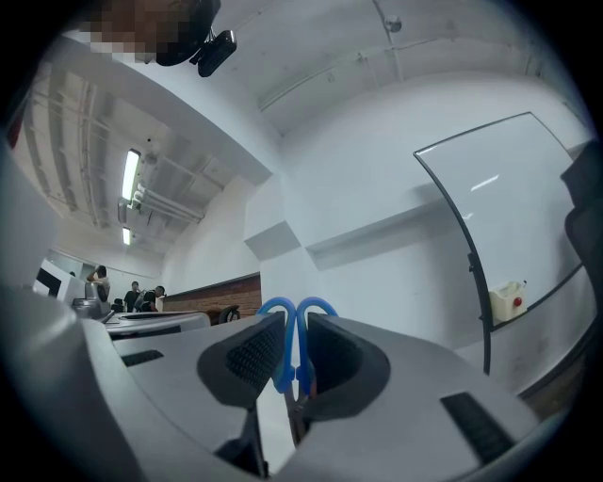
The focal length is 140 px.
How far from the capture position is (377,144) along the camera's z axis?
0.90 metres

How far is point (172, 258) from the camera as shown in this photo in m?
3.27

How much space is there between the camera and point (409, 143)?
2.470ft

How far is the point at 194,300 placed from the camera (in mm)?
2056

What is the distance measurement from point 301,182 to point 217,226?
1.49 m

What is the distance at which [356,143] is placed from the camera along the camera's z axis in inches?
39.47

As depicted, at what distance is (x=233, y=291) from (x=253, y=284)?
0.37 meters

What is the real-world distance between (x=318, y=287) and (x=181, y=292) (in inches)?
110.43

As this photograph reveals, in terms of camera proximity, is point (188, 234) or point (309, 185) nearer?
point (309, 185)

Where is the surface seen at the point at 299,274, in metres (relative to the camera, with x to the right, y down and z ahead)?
(0.004, 0.212, 0.888)

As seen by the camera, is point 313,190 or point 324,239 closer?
point 324,239

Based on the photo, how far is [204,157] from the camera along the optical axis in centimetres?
186.8

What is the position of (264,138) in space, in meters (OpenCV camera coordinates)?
(-0.350, -1.047, 1.253)

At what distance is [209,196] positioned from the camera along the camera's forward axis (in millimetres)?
2478

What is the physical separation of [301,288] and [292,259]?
20.6 cm

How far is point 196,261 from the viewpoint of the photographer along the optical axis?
2.09 m

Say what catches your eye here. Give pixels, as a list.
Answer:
- scissors (294, 339)

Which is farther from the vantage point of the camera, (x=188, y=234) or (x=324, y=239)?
(x=188, y=234)
